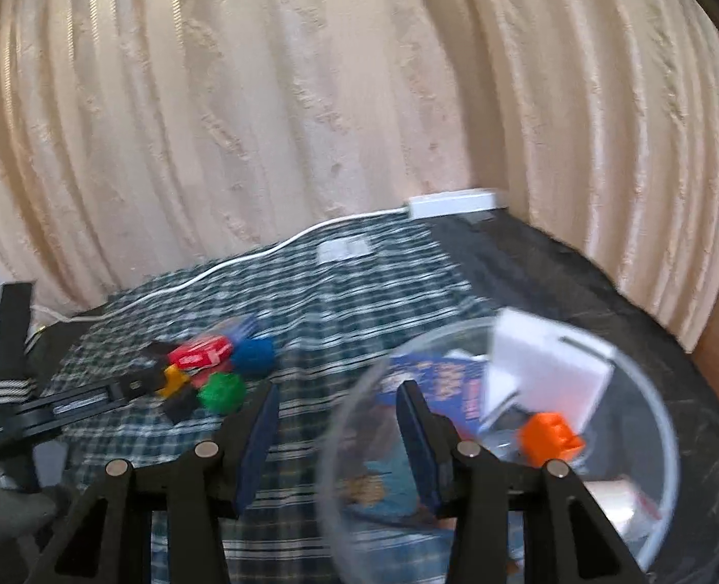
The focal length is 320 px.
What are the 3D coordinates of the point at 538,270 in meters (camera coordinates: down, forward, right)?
(-0.028, 0.333, 0.215)

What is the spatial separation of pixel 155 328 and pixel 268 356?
0.792 ft

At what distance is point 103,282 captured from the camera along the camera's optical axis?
0.512 m

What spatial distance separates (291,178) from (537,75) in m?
0.474

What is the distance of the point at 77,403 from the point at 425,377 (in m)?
0.208

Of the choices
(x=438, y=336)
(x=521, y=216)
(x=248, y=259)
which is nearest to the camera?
(x=438, y=336)

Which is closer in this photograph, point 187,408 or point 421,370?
point 421,370

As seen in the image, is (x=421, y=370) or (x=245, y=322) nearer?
(x=421, y=370)

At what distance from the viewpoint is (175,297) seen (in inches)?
18.20

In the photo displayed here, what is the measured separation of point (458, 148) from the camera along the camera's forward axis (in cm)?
50.6

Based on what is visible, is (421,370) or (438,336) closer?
(421,370)

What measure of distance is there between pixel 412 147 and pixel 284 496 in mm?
518

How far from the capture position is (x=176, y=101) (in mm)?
381

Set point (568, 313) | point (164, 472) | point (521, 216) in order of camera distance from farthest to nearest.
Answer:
1. point (521, 216)
2. point (568, 313)
3. point (164, 472)

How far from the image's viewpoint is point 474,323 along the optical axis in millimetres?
233

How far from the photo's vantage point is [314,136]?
449 millimetres

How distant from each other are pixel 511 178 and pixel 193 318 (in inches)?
21.47

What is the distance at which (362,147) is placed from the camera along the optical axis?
47.8 cm

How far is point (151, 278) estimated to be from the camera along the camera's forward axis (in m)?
0.548

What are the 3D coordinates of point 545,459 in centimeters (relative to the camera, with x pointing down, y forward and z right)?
(9.3, 13.7, 10.8)

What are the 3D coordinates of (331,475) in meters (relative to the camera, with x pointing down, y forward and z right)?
(0.100, 0.151, -0.014)

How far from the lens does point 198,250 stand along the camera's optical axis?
1.760 feet

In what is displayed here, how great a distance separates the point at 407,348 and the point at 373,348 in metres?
0.058
